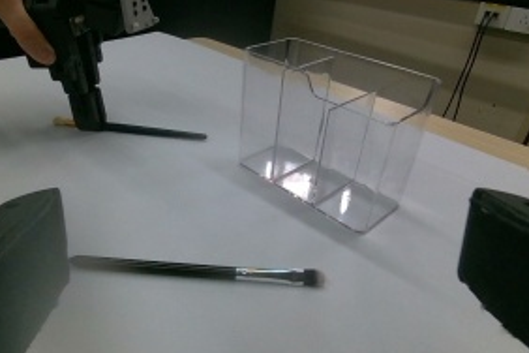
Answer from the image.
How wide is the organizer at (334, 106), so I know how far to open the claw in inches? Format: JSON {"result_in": 5}
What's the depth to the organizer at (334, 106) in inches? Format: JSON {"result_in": 10}
